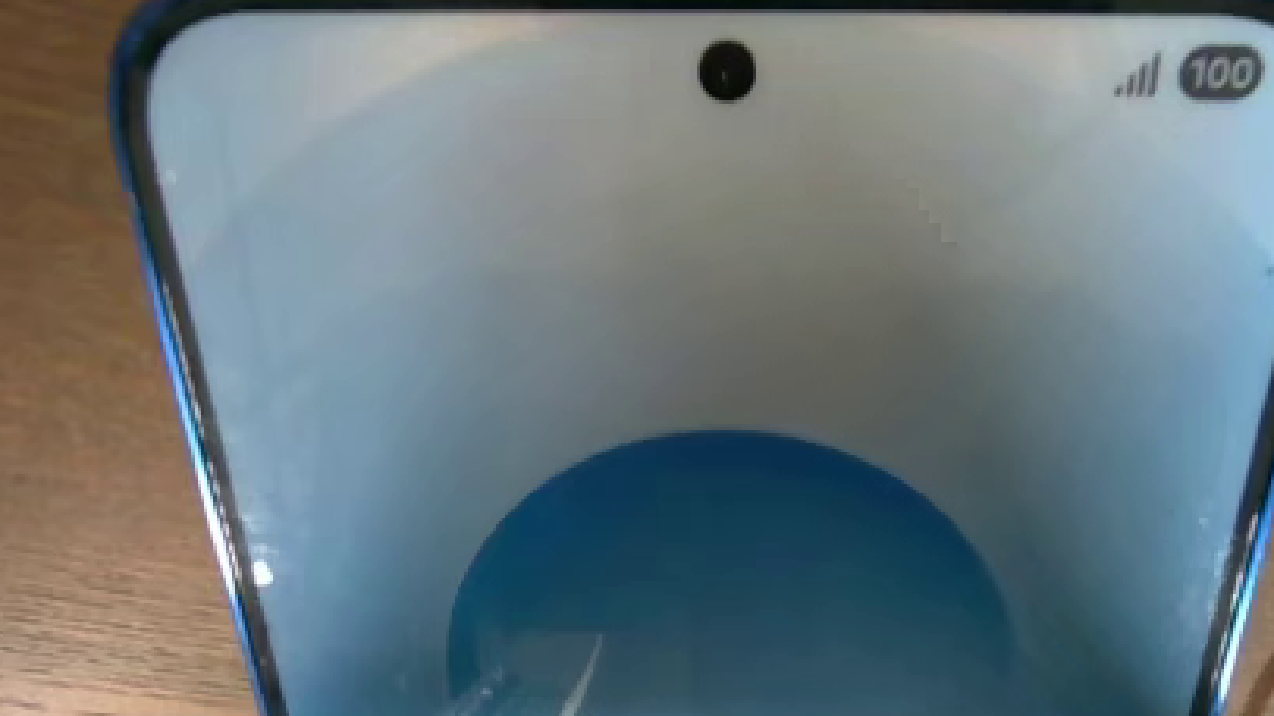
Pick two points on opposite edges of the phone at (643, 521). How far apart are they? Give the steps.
Actual size ≈ 7.7 cm
Edge pixels: (208, 521), (1266, 521)
Size in pixels = 1266 - 208 = 1058 px
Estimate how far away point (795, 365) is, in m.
0.069
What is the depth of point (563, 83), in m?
0.062
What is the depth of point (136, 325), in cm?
25.7
